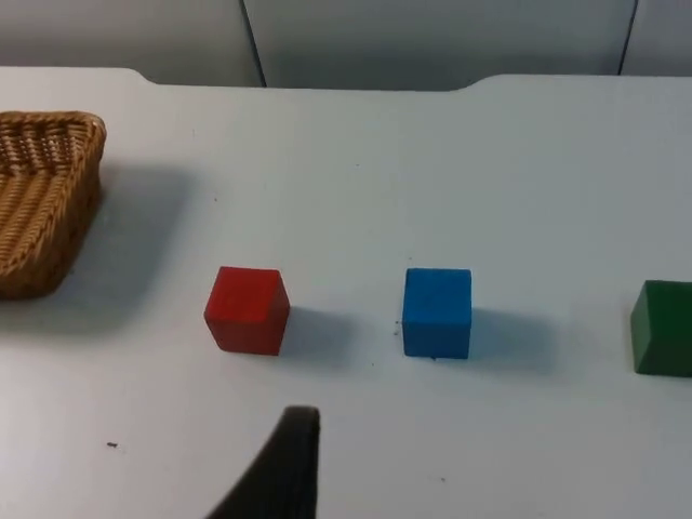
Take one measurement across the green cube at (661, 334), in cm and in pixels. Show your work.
Physical span ≈ 6.8 cm
Opposite edges: (661, 280), (661, 375)
Apparent span = 375 - 280 = 95 px
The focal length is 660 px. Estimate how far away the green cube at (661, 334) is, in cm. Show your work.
Depth = focal length · physical span / apparent span = 660 · 6.8 / 95 = 47.2 cm
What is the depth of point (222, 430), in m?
0.495
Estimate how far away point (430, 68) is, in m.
0.745
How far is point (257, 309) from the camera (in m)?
0.495
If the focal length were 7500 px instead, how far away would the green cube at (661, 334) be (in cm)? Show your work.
Depth = focal length · physical span / apparent span = 7500 · 6.8 / 95 = 536.8 cm
